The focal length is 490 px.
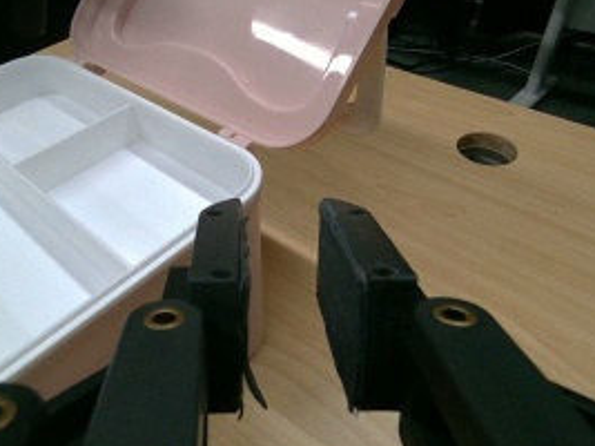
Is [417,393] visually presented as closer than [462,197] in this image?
Yes

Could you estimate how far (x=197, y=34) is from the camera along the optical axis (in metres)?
0.312

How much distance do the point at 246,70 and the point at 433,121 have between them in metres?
0.244

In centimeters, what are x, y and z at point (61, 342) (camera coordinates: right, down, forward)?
(-7.9, 4.0, 15.5)

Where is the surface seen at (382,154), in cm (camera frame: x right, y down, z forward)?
(7.4, -6.1, 44.0)

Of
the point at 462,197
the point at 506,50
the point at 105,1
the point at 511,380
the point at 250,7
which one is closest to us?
the point at 511,380

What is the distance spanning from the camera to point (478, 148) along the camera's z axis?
45.5 centimetres

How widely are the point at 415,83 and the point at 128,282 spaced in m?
0.440

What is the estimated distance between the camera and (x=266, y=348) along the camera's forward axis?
0.979 feet

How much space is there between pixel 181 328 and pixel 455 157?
1.340 feet

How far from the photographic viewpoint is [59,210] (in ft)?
0.663

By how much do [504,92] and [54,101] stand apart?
5.819ft

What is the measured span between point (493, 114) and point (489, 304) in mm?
233

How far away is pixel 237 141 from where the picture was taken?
228mm

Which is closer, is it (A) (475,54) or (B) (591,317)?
(B) (591,317)

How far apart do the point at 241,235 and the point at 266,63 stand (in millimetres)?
223

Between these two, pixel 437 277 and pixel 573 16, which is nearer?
pixel 437 277

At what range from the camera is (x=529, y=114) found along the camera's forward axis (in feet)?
1.590

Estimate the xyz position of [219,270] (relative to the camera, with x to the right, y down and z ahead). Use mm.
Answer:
(-13, 8, 76)

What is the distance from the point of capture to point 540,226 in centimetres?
37.7

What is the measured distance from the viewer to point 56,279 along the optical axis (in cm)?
20.0

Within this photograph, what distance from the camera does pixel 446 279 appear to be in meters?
0.340

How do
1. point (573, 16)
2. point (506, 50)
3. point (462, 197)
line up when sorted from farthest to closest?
point (506, 50), point (573, 16), point (462, 197)
